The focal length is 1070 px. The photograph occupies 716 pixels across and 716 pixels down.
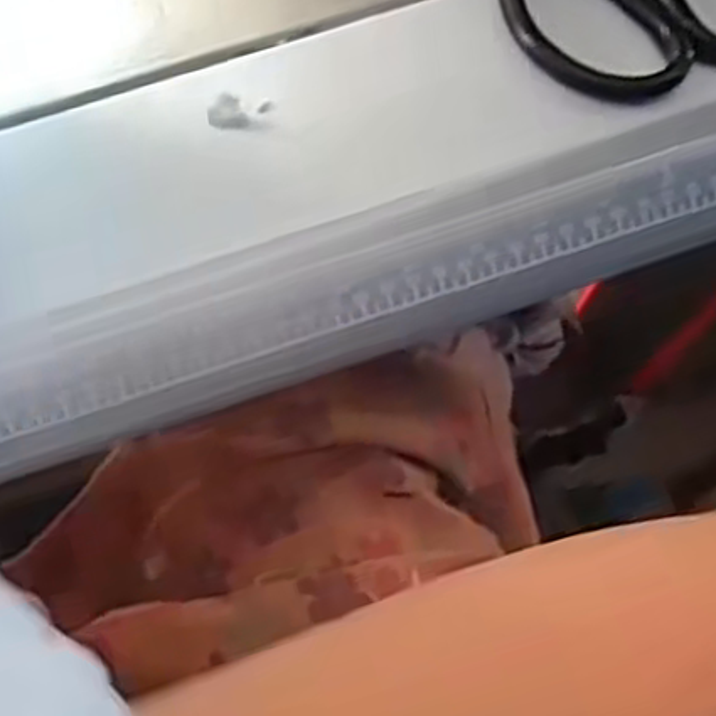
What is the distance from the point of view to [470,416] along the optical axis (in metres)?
0.55

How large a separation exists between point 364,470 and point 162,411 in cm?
15.8

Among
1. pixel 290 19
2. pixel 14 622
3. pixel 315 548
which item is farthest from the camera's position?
pixel 315 548

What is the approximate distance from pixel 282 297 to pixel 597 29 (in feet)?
0.52

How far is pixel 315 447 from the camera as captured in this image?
1.650 ft

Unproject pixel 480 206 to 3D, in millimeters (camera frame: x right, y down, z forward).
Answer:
(42, -53, 393)

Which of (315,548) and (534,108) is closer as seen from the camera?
(534,108)

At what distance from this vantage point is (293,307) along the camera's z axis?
377mm

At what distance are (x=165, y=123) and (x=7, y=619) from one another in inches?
9.49

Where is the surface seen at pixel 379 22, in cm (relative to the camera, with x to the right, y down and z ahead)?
(0.7, -12.7, 41.7)

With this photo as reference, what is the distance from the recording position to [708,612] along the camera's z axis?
262 mm

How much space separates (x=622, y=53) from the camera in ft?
1.36

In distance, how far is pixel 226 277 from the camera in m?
0.37

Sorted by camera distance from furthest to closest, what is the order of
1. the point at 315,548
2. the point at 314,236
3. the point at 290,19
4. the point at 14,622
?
the point at 315,548, the point at 290,19, the point at 314,236, the point at 14,622

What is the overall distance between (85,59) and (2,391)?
0.14 meters

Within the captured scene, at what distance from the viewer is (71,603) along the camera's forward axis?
0.57 metres

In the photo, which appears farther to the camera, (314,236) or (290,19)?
(290,19)

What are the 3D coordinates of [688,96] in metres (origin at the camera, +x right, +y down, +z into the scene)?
(0.117, -0.094, 0.412)

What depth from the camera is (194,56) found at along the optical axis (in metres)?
0.41

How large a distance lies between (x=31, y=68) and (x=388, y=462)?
0.786 feet

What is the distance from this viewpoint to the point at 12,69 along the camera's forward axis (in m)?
0.39

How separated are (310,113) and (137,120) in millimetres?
64

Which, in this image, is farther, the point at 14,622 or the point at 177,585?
the point at 177,585
